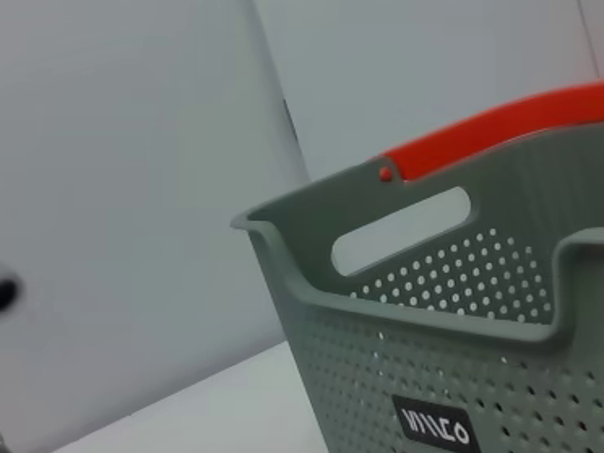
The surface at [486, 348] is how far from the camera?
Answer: It's about 14.9 in away.
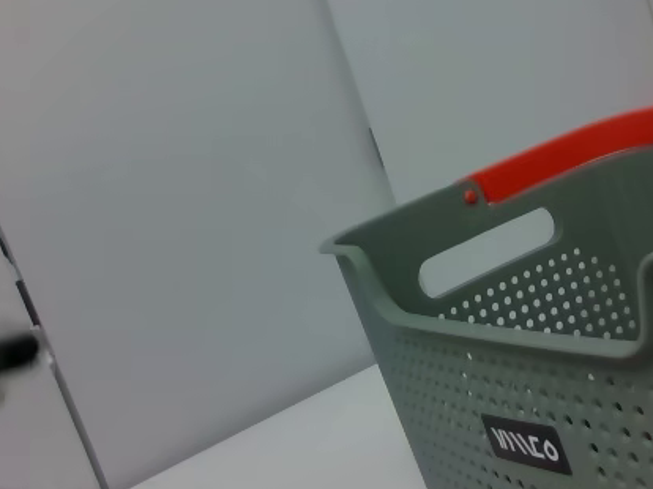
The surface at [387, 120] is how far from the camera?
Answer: It's about 37.4 in away.
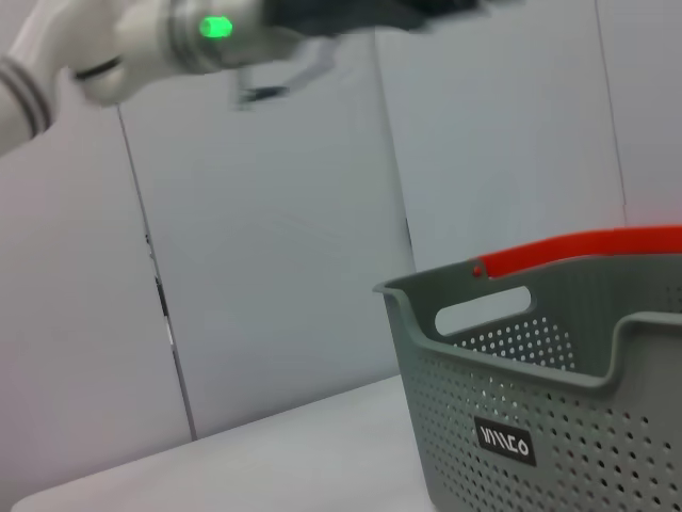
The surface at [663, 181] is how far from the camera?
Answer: It's about 22.9 in away.
